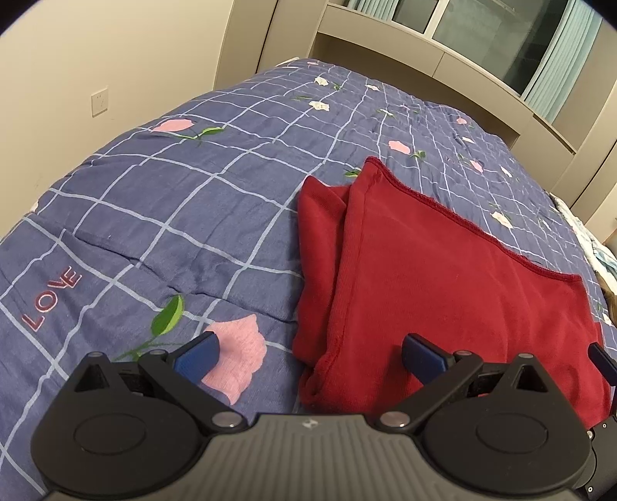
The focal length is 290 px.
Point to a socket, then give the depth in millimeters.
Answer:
[99,101], 723 millimeters

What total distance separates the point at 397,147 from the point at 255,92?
26.7cm

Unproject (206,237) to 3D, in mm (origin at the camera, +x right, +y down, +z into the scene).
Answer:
(-73, -21, 191)

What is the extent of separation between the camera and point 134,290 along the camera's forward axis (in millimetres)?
150

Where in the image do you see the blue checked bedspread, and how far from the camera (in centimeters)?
(174, 212), 19.3 centimeters

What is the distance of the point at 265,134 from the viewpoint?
1.061ft

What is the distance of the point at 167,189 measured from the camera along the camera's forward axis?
0.204 m

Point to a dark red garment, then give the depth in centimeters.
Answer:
(444, 270), 20.8 centimeters

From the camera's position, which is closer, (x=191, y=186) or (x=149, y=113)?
(x=191, y=186)

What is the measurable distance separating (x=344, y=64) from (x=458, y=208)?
1.529 metres

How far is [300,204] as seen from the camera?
22.6cm

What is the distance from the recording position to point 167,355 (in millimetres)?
96

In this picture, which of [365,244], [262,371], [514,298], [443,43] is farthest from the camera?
[443,43]

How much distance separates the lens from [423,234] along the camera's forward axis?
0.802 ft

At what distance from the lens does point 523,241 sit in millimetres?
379

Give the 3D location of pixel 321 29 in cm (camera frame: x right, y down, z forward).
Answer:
(5.5, -131.7, 117.8)

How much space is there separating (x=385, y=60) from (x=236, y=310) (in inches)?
68.90

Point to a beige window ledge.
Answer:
[424, 62]

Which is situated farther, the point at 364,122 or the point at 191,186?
the point at 364,122

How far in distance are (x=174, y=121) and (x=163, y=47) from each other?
1.121 m

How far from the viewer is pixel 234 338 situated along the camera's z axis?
0.152 meters
